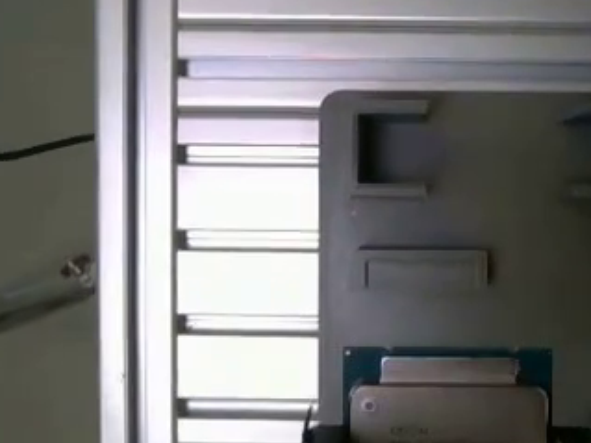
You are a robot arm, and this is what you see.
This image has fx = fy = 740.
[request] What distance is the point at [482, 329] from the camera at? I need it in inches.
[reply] 12.8 in
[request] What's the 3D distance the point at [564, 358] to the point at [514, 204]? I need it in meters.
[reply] 0.074 m
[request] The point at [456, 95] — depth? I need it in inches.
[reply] 12.7 in
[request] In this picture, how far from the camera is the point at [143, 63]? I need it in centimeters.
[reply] 35.4 cm
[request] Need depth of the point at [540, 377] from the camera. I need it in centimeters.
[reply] 16.0 cm
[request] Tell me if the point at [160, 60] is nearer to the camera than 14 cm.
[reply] no
